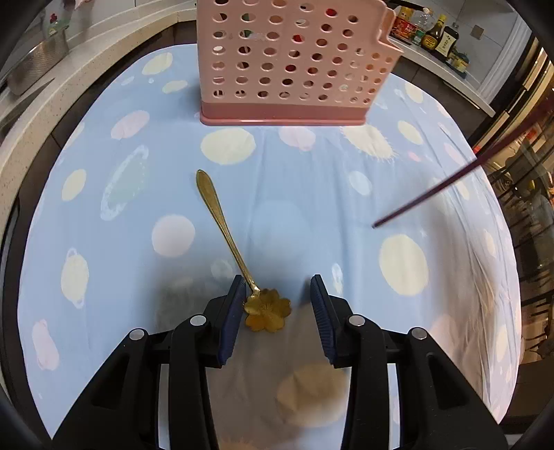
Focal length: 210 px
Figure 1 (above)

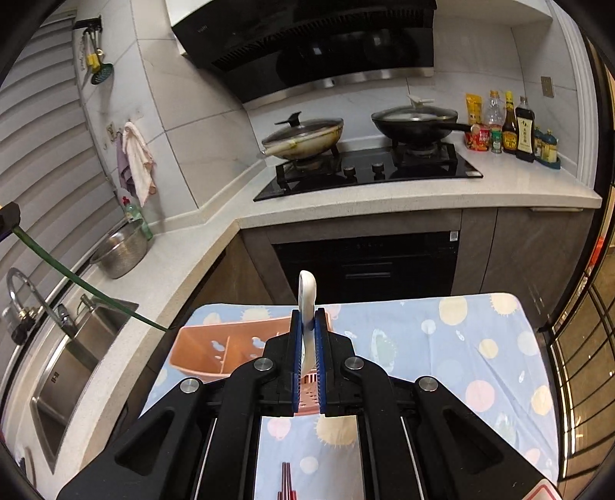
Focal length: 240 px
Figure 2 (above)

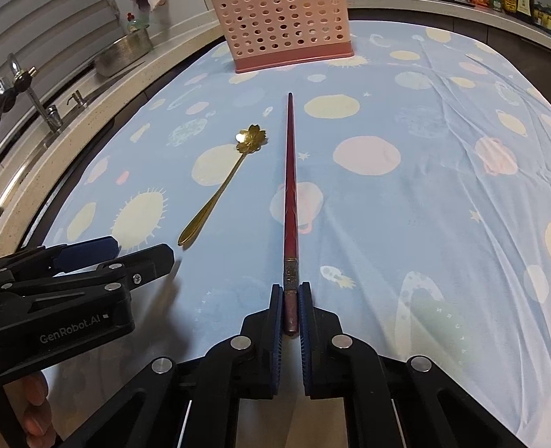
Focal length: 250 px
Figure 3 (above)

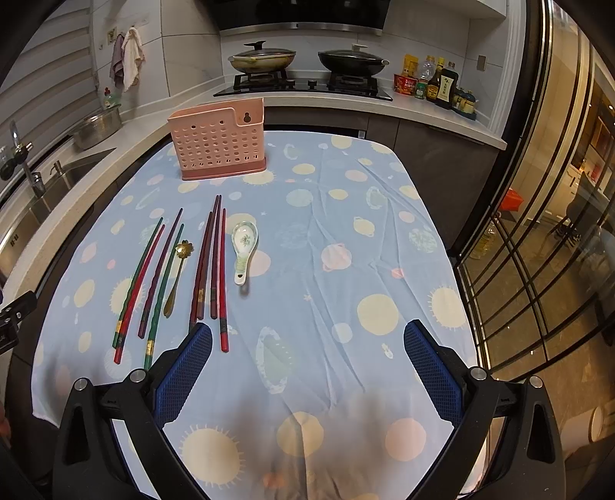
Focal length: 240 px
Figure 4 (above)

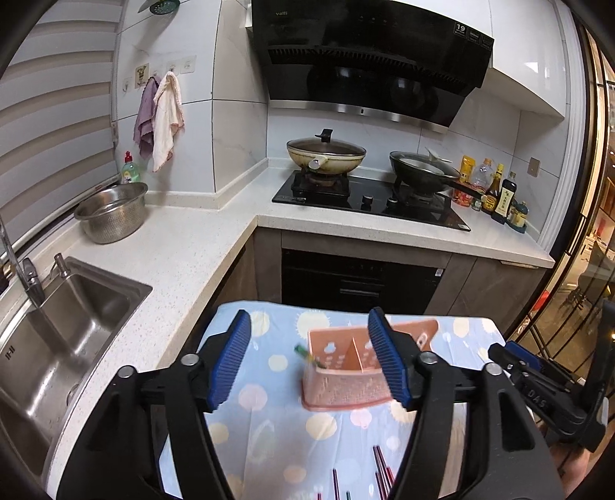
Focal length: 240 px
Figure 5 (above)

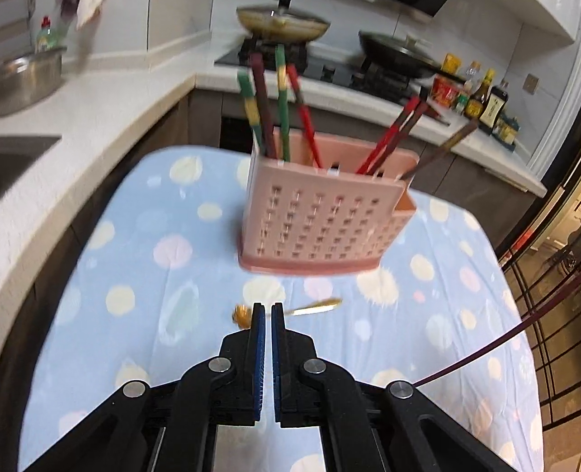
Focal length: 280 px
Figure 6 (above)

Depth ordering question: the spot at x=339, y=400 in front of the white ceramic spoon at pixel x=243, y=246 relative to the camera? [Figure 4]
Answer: yes
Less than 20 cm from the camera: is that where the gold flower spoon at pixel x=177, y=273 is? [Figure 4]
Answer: no
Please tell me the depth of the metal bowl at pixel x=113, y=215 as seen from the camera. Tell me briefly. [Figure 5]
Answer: That's 49.1 cm.
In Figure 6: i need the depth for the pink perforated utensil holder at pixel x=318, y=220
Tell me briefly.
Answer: 26.0 cm.
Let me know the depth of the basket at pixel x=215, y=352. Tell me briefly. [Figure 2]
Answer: Roughly 28.0 cm.
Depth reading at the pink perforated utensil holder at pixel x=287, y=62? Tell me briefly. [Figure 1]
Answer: Somewhere near 13.5 cm.
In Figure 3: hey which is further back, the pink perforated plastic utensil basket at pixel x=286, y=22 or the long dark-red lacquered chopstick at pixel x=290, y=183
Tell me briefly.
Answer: Looks like the pink perforated plastic utensil basket.
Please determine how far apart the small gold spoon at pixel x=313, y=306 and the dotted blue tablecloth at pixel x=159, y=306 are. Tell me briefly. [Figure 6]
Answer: ~16.3 cm
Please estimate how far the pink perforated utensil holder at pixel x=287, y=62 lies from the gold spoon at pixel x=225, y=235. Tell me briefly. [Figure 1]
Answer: 14.4 cm or so.
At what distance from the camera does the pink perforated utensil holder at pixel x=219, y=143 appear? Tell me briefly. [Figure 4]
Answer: Around 38.9 cm.
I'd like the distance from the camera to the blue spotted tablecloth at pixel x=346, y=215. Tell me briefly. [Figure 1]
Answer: Roughly 15.5 cm from the viewpoint.
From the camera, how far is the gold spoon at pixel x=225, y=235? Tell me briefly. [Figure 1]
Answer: Around 13.3 cm.
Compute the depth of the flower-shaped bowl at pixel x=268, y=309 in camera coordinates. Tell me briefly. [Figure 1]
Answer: Its depth is about 11.6 cm.
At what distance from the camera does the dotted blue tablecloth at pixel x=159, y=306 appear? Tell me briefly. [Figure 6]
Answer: It's about 25.2 cm away.
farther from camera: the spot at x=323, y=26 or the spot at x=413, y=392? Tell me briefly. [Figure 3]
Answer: It would be the spot at x=323, y=26.
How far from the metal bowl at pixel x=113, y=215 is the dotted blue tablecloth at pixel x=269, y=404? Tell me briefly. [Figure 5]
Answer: Estimated: 61.4 cm.
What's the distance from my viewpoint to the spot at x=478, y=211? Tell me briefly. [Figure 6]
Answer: Looks like 88.7 cm.
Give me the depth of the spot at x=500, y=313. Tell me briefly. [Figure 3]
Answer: I'd estimate 8.6 cm.
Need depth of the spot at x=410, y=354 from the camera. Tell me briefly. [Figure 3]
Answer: The depth is 9.3 cm.
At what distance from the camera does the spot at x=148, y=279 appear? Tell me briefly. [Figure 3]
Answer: 12.4 cm or so.
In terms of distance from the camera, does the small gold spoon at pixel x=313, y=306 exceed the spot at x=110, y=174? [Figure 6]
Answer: no
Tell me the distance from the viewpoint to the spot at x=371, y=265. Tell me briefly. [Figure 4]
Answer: 31.3 cm.
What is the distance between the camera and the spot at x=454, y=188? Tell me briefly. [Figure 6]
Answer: Depth: 82.6 cm.
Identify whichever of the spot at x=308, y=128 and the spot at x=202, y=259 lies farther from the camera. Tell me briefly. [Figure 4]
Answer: Farther: the spot at x=308, y=128
